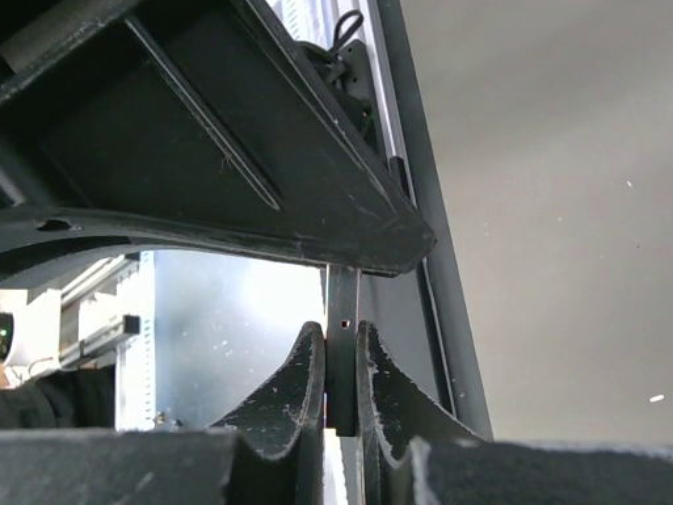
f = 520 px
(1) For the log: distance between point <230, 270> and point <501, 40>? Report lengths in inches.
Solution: 16.1
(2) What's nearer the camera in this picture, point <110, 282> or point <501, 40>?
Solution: point <501, 40>
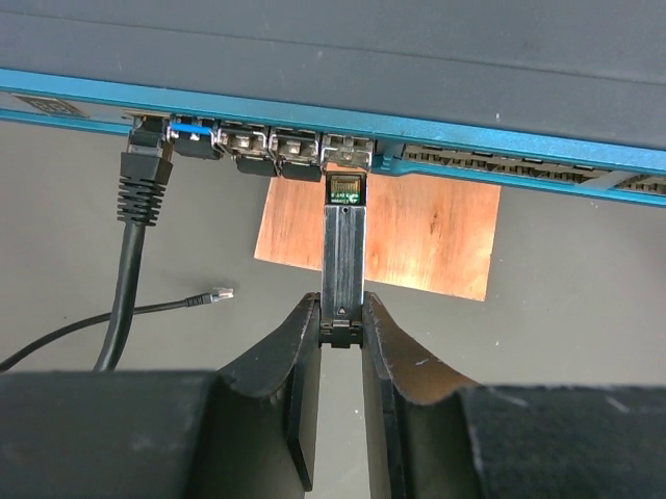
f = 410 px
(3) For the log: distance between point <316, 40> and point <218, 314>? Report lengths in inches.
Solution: 13.1
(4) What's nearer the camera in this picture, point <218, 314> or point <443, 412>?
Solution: point <443, 412>
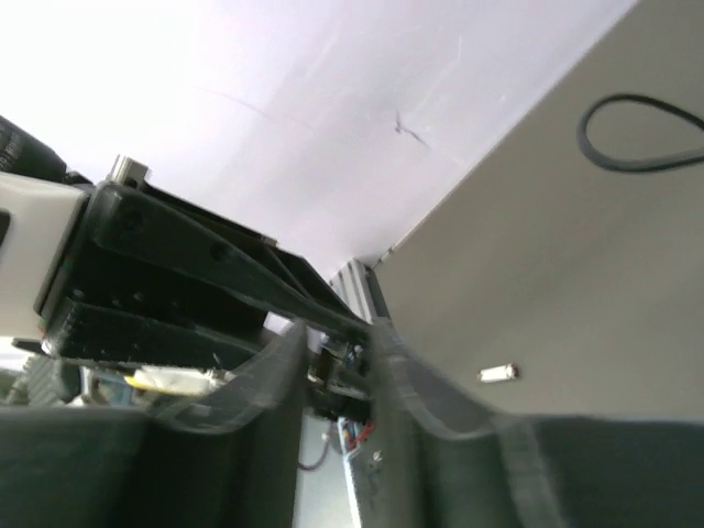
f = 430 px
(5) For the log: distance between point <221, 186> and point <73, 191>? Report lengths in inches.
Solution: 23.5
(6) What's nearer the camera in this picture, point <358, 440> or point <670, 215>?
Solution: point <670, 215>
